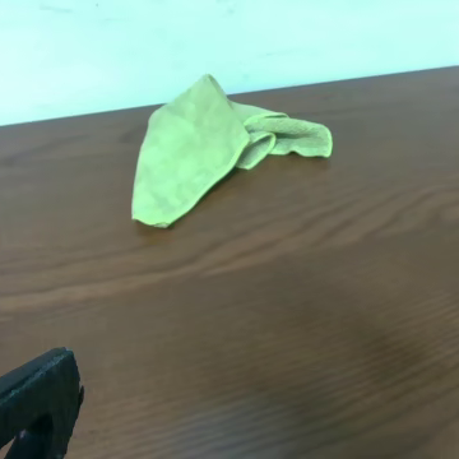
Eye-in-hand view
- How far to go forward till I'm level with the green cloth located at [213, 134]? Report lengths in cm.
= 36.8
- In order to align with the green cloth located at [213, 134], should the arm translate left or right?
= left
